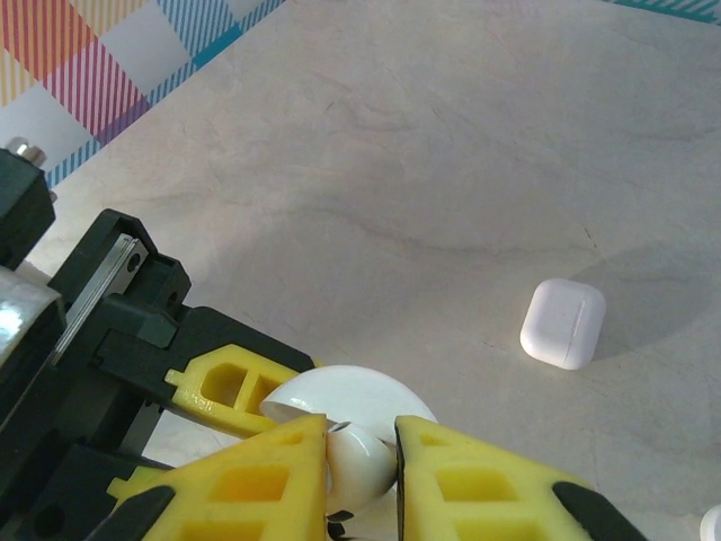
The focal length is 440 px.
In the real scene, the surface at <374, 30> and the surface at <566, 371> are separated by 44 centimeters, point to point.
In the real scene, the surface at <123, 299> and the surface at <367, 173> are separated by 32 centimeters, point to point.
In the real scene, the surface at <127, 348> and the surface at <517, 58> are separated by 46 centimeters, point to point.
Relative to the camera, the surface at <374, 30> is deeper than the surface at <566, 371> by 24 centimeters.
